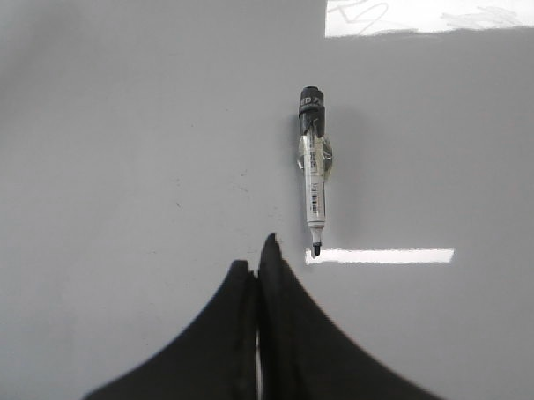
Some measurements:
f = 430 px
Robot self-check: advance 12 cm in gripper direction; still short of the marker near 314,172?
yes

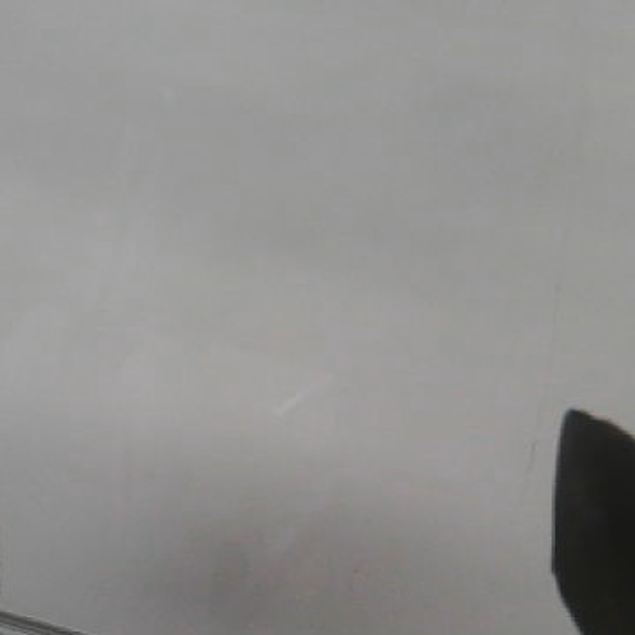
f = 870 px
Robot self-check: advance 9 cm in gripper direction; still short of the pale whiteboard near 268,192?
yes

